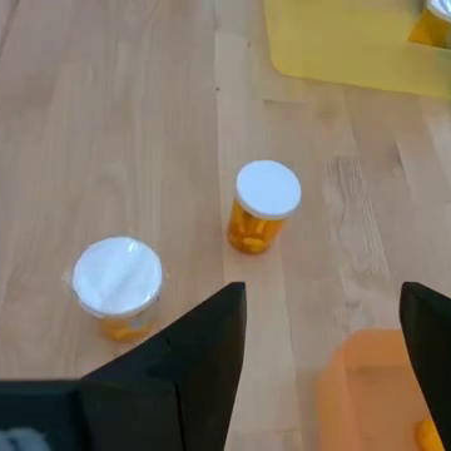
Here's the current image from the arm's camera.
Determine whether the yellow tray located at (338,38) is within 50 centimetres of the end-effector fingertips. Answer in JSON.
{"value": true}
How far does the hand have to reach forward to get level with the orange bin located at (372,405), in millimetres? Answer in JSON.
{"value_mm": 125}
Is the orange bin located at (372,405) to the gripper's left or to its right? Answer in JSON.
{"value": "right"}
